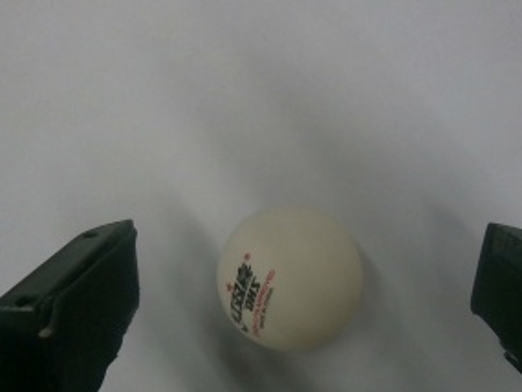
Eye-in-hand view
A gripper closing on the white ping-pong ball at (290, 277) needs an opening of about 1.5 inches.
